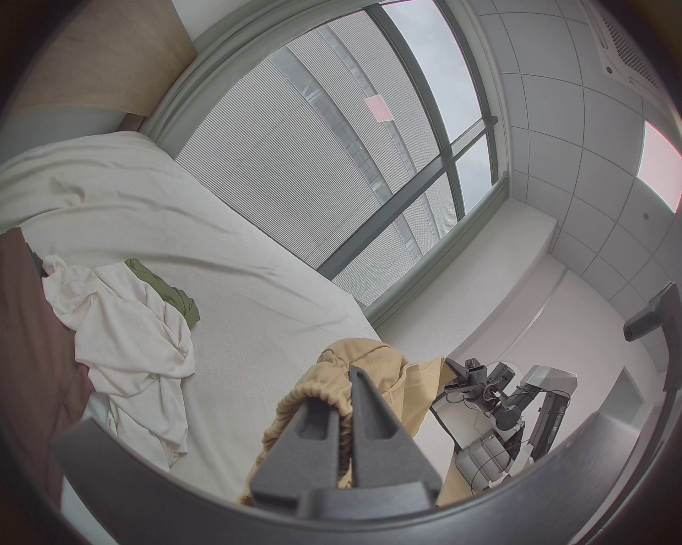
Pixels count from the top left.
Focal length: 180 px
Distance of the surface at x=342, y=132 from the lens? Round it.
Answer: 104 centimetres.
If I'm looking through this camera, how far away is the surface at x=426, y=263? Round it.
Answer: 187 centimetres.
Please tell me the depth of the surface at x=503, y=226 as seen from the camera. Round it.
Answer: 185 centimetres.
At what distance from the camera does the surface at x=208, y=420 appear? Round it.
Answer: 18 centimetres.
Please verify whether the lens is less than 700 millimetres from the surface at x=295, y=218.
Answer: No.
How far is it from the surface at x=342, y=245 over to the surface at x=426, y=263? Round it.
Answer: 95 centimetres.
